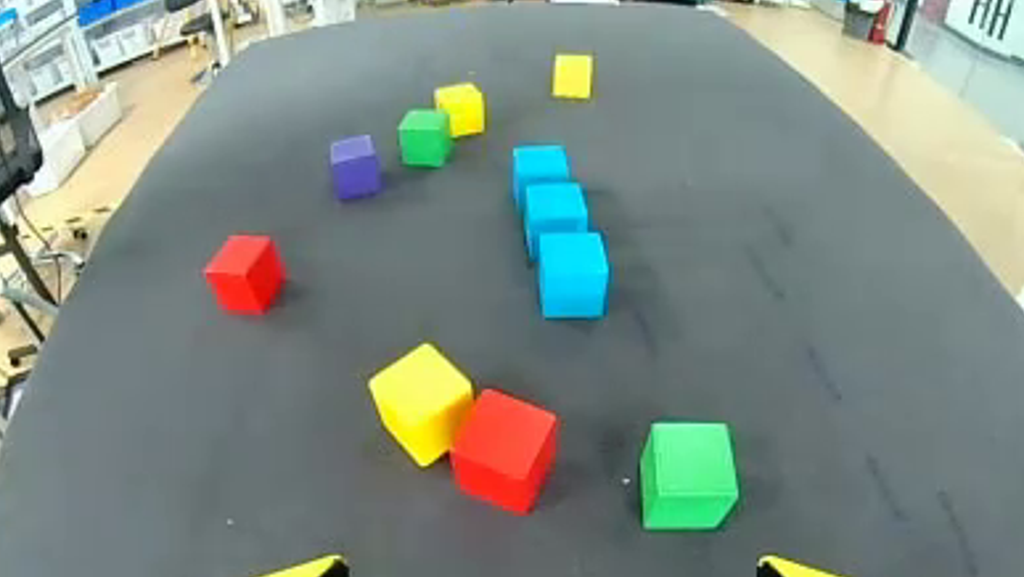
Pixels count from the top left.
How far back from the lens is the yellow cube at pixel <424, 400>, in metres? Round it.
0.20 m
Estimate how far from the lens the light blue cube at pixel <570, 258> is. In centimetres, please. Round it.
26 cm
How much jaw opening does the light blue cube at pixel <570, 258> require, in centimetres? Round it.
3 cm
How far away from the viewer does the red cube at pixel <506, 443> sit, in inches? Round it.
8 in
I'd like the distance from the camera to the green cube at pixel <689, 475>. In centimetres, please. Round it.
19 cm
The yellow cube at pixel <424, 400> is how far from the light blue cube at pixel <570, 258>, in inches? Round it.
4 in
